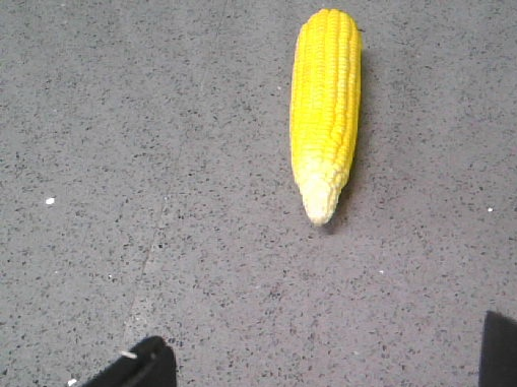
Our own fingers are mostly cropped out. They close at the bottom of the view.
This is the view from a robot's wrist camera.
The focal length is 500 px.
### What left-right and up-down translation of the end effector aligns it with the corn, leaving depth alone?
Translate 0.2 cm to the left and 4.5 cm up.

### Forward distance along the approach axis, fingertips to the corn?
About 25.4 cm, forward only.

